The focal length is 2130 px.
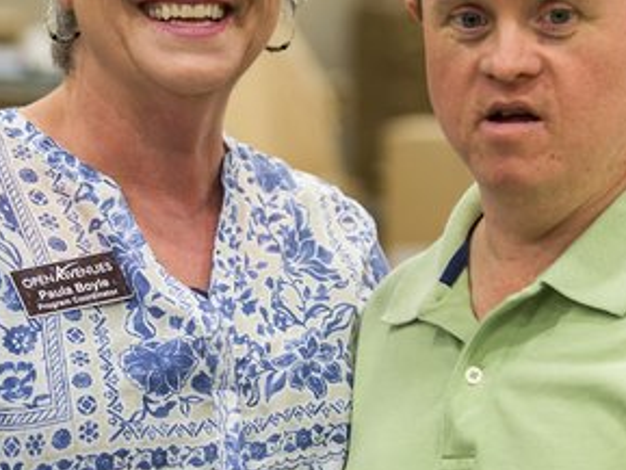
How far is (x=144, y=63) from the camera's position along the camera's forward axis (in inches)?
66.4

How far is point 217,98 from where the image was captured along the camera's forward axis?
5.80 ft

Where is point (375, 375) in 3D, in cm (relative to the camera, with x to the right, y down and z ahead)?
(5, 11, 174)

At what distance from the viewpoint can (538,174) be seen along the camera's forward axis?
1.56 metres

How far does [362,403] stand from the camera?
174 cm

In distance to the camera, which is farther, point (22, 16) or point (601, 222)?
point (22, 16)

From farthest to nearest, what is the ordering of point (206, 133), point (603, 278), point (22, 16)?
point (22, 16)
point (206, 133)
point (603, 278)

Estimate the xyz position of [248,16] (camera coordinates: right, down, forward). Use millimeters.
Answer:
(-53, -178, 1734)

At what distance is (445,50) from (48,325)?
0.37 meters

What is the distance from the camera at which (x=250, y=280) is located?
1778 millimetres

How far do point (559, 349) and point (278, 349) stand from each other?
295 millimetres

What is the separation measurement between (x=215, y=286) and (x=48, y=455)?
218 millimetres

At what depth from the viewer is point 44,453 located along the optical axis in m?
1.61

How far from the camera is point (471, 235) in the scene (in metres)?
1.73

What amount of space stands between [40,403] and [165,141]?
11.0 inches

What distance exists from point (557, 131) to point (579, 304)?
13 centimetres

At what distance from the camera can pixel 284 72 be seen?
540cm

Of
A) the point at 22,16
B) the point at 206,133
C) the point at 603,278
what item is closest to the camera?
the point at 603,278

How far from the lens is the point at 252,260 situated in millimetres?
1798

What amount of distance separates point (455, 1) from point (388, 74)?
6.95 metres

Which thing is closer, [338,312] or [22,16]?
[338,312]

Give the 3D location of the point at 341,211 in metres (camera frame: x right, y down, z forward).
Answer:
(0.03, -0.02, 1.94)

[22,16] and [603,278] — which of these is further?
[22,16]
